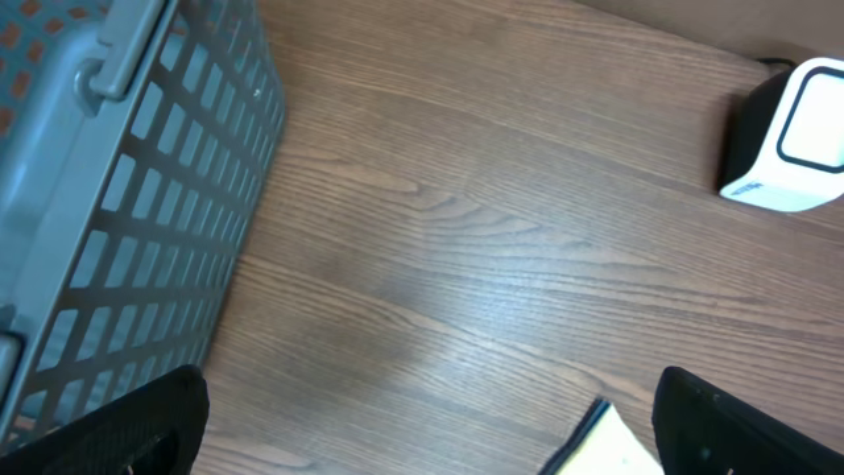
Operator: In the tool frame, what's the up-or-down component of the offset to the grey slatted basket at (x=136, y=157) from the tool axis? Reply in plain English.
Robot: About 1.9 cm up.
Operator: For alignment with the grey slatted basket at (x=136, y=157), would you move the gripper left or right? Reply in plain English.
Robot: Left.
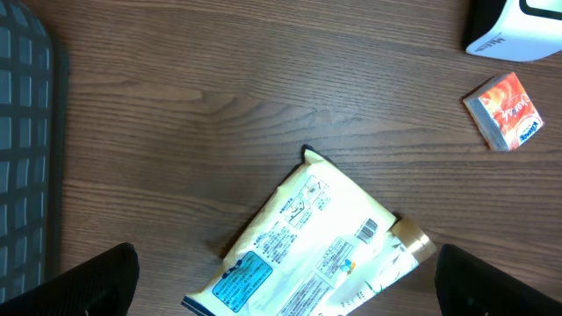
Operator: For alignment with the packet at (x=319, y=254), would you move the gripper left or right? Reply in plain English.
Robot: Right.
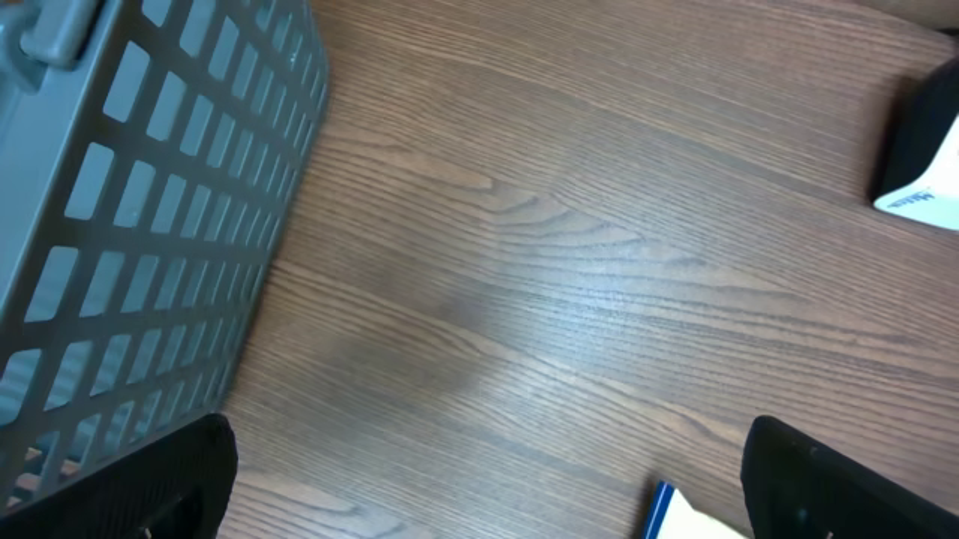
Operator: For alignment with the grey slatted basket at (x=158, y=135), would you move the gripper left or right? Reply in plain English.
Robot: Left.
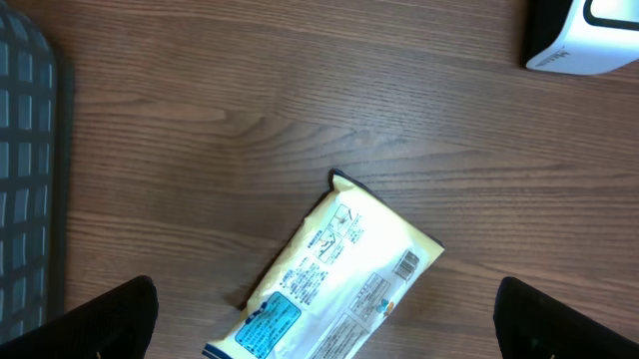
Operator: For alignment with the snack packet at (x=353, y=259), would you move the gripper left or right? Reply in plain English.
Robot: Right.
